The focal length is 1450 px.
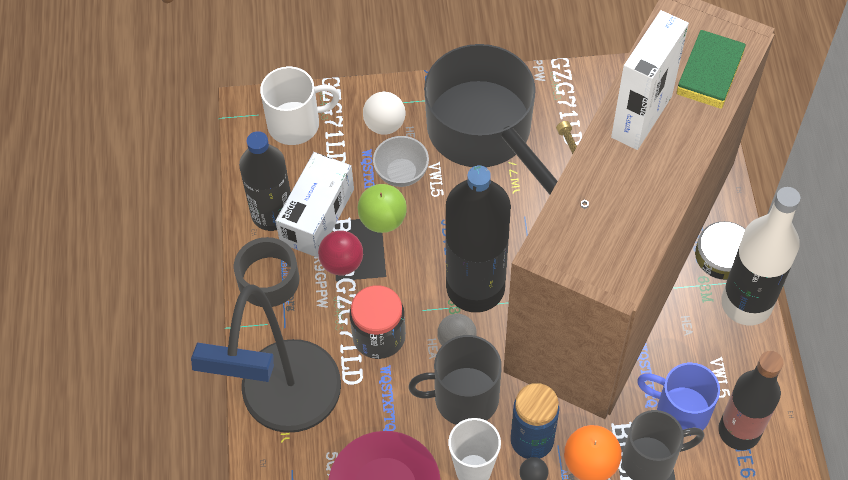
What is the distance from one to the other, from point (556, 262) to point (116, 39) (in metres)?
1.65

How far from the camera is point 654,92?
1799 mm

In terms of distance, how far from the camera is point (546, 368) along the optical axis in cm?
200.9

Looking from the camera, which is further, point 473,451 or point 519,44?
point 519,44

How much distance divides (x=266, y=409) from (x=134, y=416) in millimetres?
746

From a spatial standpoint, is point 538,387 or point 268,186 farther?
point 268,186

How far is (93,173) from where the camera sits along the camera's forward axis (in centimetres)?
298.3

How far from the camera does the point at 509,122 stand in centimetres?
229.7

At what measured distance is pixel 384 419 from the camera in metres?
2.06

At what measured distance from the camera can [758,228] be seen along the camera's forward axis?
1949 mm

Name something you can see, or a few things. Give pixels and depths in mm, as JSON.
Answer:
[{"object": "bottle", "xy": [264, 180], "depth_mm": 2089}]

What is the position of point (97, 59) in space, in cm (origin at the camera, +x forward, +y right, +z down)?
(312.5, -70.2, -38.8)

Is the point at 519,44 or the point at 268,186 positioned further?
the point at 519,44

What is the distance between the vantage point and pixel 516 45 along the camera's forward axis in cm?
312.5

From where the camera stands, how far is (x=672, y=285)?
2.13 metres

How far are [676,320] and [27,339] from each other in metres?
1.32

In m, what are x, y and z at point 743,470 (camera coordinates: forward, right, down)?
(2.012, 0.442, 0.319)

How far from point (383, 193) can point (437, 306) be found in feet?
0.61
